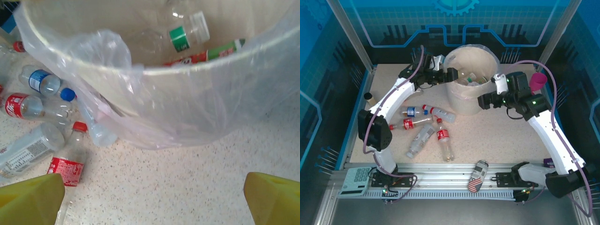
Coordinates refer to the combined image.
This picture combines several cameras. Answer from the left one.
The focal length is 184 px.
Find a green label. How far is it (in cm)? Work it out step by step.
Location: (182, 37)
Edges: (175, 28), (183, 50)
Apparent span = √((183 − 175)² + (50 − 28)²) = 23 px
Real span ≈ 3.1 cm
Distance from the camera = focal length × real span / apparent span = 184 × 3.1 / 23 = 24.8 cm
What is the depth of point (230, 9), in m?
0.28
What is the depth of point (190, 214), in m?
0.33
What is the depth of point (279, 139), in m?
0.35
